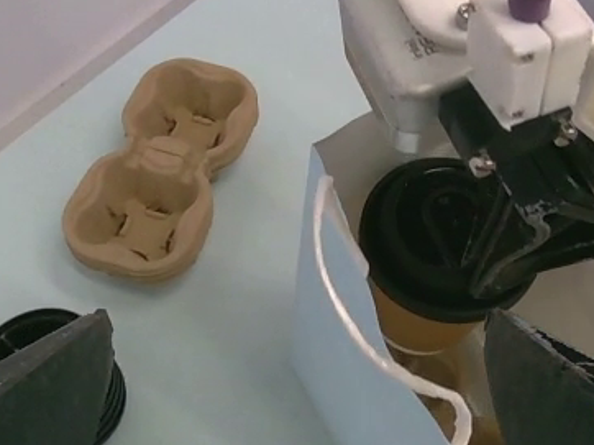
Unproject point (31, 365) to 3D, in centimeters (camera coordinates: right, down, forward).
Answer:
(-4.5, 2.4, 10.8)

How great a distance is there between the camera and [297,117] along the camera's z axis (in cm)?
63.0

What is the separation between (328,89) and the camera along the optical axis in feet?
2.137

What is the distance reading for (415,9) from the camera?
0.140 m

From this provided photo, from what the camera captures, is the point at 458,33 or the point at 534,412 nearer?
the point at 534,412

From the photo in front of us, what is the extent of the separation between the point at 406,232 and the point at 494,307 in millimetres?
54

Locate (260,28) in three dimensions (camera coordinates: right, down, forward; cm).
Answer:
(-3.9, -20.6, 69.5)

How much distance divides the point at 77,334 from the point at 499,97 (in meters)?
0.098

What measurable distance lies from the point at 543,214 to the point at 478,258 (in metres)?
0.087

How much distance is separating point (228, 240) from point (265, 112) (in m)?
0.148

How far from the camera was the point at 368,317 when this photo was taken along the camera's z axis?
24.8 centimetres

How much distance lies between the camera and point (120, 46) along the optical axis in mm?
684

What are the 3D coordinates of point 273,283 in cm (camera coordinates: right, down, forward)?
(-2.0, 5.1, 53.4)

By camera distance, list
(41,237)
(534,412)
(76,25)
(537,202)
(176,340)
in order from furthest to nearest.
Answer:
(76,25) → (41,237) → (176,340) → (537,202) → (534,412)

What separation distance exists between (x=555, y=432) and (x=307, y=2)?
2.211 feet

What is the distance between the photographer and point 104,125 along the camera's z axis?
618 mm

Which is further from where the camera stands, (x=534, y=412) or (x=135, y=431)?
(x=135, y=431)

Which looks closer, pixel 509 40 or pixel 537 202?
pixel 509 40

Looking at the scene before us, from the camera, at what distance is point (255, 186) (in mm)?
585

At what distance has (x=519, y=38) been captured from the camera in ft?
0.402

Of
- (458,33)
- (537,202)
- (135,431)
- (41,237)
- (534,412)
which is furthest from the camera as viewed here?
(41,237)

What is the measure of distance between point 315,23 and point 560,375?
2.109 feet

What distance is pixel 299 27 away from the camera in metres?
0.698
